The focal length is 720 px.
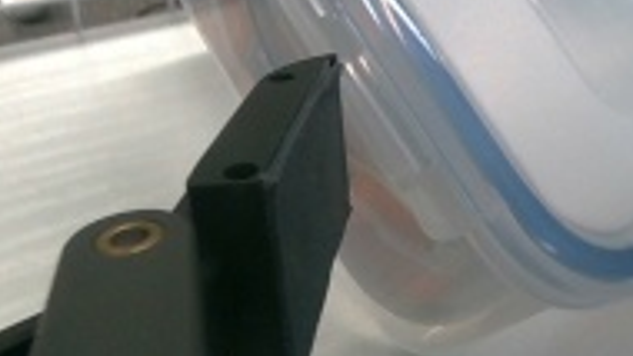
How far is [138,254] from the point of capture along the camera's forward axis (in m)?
0.08

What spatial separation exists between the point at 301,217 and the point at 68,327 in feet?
0.10

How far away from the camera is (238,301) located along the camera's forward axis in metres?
0.09

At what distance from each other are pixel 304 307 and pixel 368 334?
273 millimetres

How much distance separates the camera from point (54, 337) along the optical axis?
0.07 metres

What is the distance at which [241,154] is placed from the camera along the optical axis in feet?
0.29

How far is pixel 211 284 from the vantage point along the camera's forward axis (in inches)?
3.40

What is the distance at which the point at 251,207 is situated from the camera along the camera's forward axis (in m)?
0.08

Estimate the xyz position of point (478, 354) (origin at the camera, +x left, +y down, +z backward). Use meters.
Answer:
(-0.081, 0.088, -0.357)

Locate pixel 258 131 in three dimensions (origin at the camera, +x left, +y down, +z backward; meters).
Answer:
(0.007, -0.006, -0.093)

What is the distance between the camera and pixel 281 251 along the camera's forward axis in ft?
0.28

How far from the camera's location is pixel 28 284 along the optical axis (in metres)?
0.37

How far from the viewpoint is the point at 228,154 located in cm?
8.8

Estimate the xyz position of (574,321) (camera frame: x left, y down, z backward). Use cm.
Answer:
(-13.8, 7.8, -37.5)
